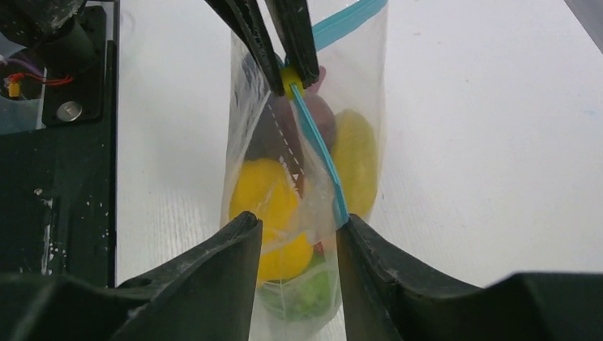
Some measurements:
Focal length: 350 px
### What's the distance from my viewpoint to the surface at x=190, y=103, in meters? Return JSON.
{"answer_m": 0.450}

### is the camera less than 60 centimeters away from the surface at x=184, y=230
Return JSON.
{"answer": true}

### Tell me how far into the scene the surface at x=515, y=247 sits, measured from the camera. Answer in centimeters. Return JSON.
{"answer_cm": 38.0}

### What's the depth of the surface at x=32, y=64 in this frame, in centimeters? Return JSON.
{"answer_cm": 45.3}

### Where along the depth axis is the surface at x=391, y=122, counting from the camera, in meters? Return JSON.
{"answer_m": 0.446}

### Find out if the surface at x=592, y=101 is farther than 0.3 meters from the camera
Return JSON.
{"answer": true}

